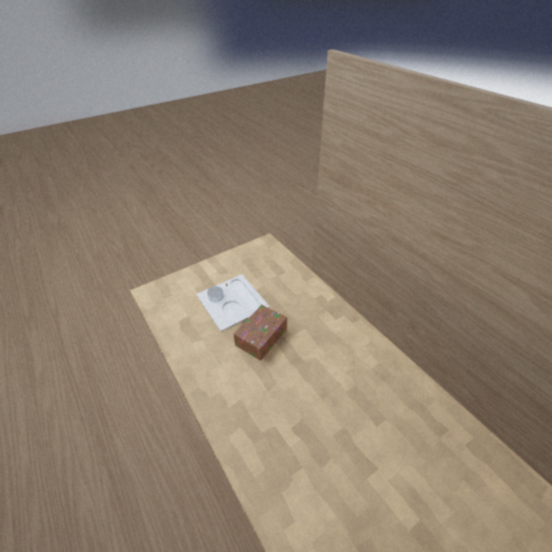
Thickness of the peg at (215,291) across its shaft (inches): 1.9 inches
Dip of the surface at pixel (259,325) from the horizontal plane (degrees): 0°
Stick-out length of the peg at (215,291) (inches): 0.8 inches
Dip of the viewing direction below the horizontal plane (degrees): 43°
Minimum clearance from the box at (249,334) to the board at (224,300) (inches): 0.5 inches
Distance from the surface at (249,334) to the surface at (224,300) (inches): 7.4 inches
